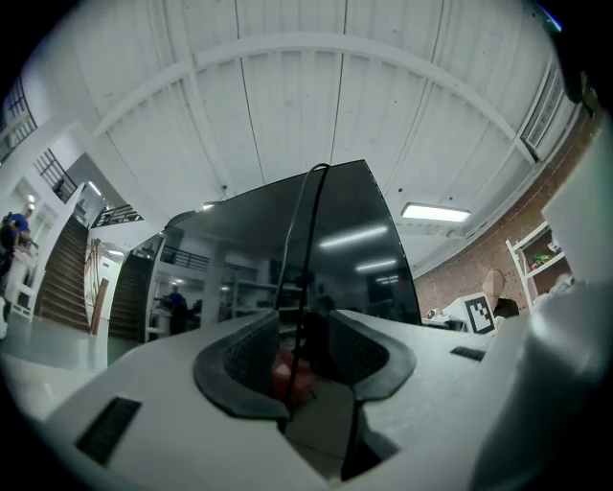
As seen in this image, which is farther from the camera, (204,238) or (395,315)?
(204,238)

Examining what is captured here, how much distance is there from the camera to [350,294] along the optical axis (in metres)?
0.130

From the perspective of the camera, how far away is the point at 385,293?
0.392 feet

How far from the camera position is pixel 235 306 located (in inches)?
6.49

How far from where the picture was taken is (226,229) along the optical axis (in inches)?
9.20

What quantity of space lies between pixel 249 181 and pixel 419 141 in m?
1.886

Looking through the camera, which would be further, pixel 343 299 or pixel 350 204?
pixel 350 204

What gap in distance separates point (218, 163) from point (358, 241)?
1.739 m

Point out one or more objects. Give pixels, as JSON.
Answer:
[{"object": "thin black cable", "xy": [309, 241]}]

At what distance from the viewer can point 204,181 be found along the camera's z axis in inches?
58.00

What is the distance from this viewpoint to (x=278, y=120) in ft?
3.301

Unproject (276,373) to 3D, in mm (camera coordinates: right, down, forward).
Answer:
(-29, 131, 116)

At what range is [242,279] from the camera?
178 mm

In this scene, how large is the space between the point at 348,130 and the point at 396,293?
146.9 cm

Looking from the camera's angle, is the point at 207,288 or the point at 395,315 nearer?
the point at 395,315

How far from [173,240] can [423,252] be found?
4513mm

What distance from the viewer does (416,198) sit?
1.709 meters

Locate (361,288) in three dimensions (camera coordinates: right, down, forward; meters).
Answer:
(0.053, 0.042, 0.129)
